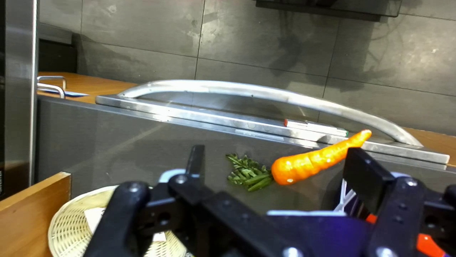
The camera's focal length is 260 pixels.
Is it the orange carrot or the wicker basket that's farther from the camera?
wicker basket
